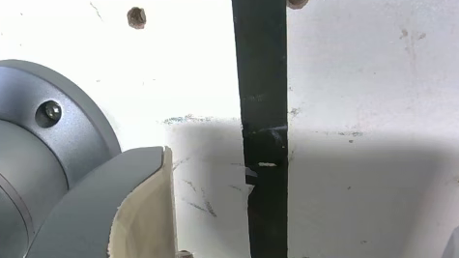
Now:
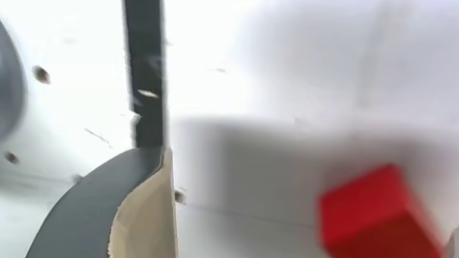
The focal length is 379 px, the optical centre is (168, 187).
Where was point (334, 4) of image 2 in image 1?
out of view
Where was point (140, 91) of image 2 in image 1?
[260, 162]
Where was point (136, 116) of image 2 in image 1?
[254, 188]
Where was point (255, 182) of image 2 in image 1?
[399, 245]
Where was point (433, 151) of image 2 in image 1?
out of view
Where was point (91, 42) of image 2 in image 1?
[202, 117]
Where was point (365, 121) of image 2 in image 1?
out of view
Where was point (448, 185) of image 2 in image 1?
out of view
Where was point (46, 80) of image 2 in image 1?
hidden
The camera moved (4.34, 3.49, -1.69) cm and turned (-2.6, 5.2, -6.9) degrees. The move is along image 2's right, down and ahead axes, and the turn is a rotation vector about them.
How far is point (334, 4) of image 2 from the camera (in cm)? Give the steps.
Same point in image 1: out of view, so can't triangulate
Depth ≈ 15.2 cm
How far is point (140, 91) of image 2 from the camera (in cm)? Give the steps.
Same point in image 1: (260, 162)
Lens distortion: small
Without the rotation = (260, 162) rotated by (2.6, -5.2, 6.9) degrees = (228, 154)
Disparity in x = 228 - 140 = 88 px
Pixels from centre = 228 - 168 = 60 px
Depth = (focal length * move right - pixels from centre * move ahead) / disparity = (379 * 4.34 - 60 * (-1.69)) / 88 = (1644.86 - (-101.4)) / 88 = 1746.26 / 88 = 19.8 cm
